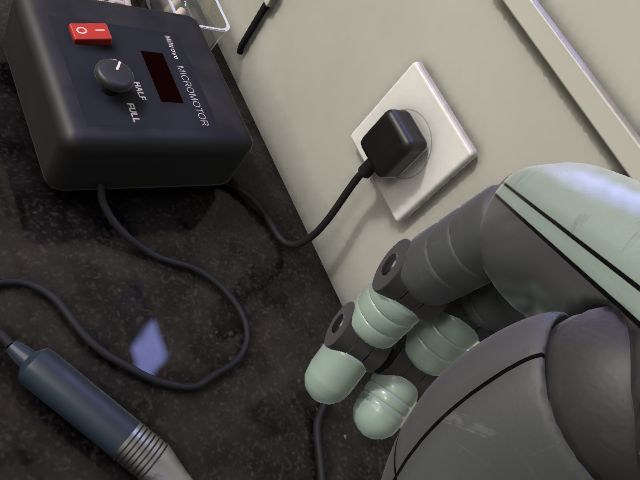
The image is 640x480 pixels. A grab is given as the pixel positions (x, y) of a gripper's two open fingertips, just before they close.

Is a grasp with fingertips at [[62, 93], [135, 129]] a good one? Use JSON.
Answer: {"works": false, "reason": "misses"}

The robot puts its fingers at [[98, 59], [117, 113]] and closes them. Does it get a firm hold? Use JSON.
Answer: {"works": true}

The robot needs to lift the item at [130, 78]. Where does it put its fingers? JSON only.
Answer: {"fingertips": [[73, 70], [144, 102]]}

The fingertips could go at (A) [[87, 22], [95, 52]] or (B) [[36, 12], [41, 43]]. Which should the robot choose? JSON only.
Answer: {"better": "A", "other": "misses"}

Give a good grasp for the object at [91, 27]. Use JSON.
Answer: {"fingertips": [[81, 17], [95, 56]]}

